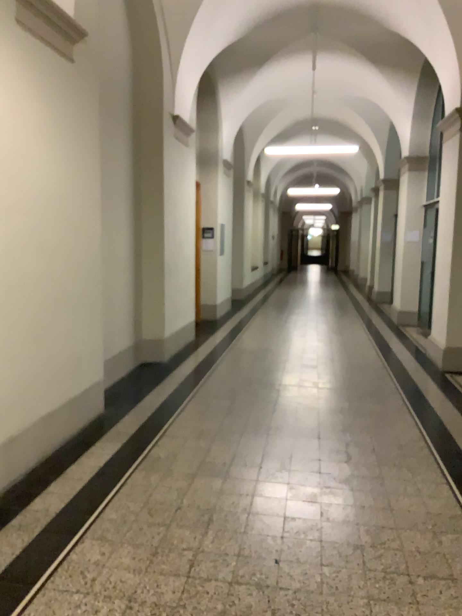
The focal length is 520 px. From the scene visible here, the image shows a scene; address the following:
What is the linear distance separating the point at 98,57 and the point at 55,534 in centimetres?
363

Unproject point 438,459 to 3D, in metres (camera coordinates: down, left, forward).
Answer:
(1.13, -1.49, 3.71)

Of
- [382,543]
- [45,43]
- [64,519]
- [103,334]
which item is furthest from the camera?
[103,334]

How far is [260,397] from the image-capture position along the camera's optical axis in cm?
496

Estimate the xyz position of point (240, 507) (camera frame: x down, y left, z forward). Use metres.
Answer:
(1.18, -0.06, 2.96)

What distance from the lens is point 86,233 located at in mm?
4156

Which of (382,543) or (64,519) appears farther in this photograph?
(64,519)

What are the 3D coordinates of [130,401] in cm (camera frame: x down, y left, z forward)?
(89, 89, 460)

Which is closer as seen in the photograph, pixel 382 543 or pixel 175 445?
pixel 382 543

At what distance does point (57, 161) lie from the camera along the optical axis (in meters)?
3.61

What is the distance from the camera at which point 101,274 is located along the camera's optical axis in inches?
176

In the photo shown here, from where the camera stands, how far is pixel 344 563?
2.47 metres

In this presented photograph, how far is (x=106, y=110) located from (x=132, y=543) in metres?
3.52

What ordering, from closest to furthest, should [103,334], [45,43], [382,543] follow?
[382,543] < [45,43] < [103,334]

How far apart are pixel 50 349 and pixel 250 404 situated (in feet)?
6.39

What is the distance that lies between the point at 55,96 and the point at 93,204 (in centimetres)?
95

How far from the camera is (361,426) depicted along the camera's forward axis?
14.1ft

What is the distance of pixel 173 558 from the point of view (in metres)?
2.49

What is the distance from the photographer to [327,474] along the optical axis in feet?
11.1

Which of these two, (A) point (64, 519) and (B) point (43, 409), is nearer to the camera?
(A) point (64, 519)

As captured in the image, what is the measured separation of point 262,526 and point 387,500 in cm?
83

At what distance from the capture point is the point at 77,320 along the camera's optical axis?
4043mm

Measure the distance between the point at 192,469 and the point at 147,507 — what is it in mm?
528
